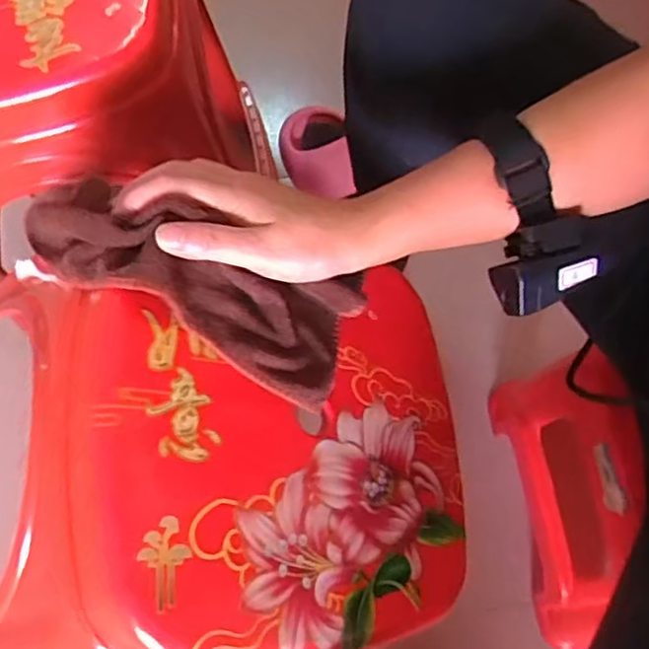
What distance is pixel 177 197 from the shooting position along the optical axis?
354 millimetres

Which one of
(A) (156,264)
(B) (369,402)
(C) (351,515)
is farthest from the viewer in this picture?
(B) (369,402)

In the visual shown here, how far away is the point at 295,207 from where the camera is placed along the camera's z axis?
36.1 cm

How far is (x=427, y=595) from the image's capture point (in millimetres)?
411

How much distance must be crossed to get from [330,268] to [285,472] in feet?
0.386

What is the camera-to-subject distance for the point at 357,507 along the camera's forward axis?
40.2cm

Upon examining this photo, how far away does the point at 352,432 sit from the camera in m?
0.422

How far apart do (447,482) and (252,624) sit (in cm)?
17.9

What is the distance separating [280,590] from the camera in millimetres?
349

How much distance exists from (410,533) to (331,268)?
176 mm

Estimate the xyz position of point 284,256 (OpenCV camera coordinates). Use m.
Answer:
(-0.021, -0.036, 0.356)

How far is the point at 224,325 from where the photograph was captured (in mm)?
381

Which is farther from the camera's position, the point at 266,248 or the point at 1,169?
the point at 1,169

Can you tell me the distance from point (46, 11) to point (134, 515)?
1.273ft

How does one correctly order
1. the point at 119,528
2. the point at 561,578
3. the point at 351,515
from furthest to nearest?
the point at 561,578 > the point at 351,515 > the point at 119,528

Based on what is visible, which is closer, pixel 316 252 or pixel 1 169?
pixel 316 252

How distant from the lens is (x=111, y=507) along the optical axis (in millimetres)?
314

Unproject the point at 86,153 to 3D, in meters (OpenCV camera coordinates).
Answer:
(-0.188, -0.135, 0.535)

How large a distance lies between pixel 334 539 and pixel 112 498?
13.2 centimetres

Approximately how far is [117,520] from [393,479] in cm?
18.2

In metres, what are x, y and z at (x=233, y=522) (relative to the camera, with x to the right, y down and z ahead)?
(-0.047, 0.101, 0.346)

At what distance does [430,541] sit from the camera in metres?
0.429

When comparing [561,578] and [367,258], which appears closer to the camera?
[367,258]
